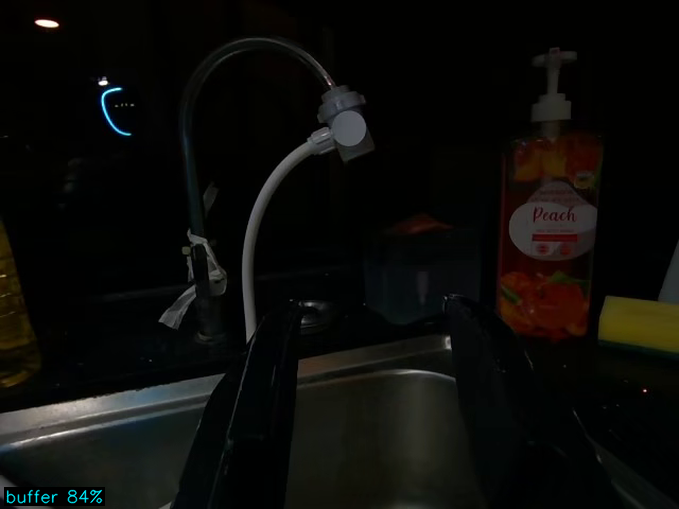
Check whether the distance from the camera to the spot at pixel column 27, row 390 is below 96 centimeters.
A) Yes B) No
A)
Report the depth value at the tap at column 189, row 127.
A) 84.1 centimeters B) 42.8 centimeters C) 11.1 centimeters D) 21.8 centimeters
B)
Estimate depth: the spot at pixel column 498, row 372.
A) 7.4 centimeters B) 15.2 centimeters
A)
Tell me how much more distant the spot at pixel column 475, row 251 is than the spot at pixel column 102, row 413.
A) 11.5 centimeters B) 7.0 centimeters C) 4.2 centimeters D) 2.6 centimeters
A)
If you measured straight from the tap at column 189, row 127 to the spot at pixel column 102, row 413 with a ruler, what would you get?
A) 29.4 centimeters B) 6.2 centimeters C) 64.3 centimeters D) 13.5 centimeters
A)
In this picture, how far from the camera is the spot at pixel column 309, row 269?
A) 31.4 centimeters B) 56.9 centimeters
B)
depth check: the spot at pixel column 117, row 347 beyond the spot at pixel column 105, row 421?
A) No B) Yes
B)
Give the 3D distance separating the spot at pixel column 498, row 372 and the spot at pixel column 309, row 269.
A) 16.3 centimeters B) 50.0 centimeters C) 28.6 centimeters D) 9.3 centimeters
B)
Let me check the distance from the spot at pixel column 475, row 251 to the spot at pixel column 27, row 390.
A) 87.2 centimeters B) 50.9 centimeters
B)
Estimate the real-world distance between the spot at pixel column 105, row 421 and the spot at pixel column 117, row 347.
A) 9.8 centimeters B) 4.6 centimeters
A)
